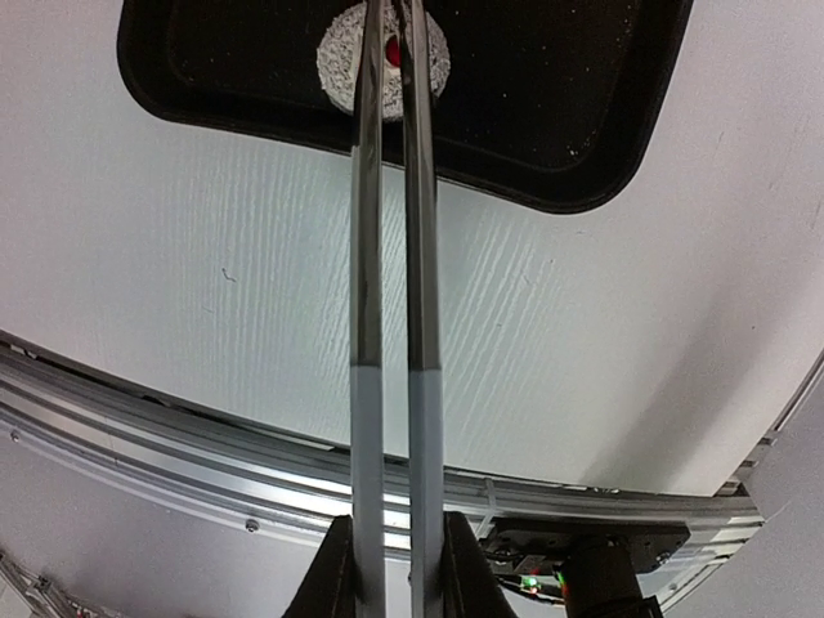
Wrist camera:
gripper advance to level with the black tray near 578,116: 14cm
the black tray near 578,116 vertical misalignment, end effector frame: up by 9cm
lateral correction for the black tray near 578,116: right
